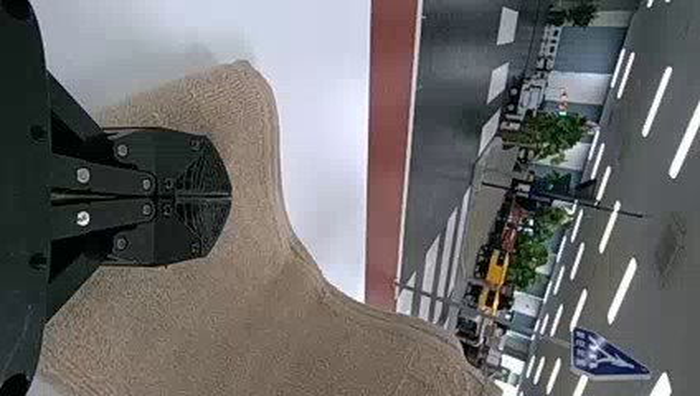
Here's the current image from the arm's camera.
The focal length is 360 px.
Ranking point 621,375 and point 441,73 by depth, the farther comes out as point 441,73.
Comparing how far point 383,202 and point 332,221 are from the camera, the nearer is point 332,221.
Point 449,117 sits 4.10 m from the camera.
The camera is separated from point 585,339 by 2.81 m.
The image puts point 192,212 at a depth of 0.16 m.
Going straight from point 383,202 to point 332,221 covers 2.57 m.
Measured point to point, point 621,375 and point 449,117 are 2.80 m apart.
